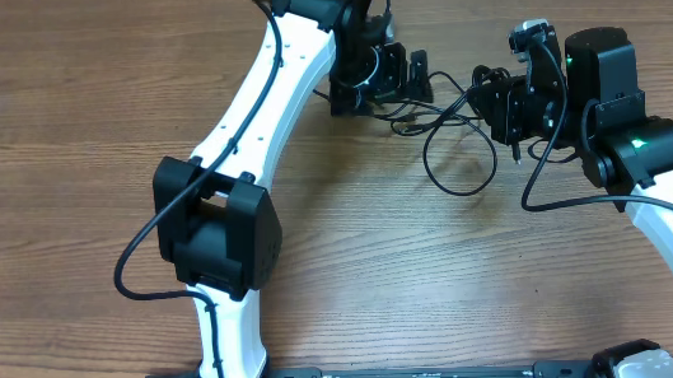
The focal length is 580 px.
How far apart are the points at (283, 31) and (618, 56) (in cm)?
31.0
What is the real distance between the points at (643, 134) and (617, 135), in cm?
2.2
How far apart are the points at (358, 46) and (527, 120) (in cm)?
20.8
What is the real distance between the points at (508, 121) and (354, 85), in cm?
19.0
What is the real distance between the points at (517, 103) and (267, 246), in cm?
31.1
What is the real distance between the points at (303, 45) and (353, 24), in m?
0.074
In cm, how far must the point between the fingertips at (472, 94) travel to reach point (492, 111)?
4.1
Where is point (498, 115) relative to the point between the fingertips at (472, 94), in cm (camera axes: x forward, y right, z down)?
-3.1, 2.7, 2.8
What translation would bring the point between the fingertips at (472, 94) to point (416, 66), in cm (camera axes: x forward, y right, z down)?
-1.5, -7.2, -3.4
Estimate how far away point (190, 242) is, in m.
0.500
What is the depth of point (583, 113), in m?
0.593
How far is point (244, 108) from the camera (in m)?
0.503
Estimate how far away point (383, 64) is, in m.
0.717
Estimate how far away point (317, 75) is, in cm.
56.3
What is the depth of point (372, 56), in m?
0.692
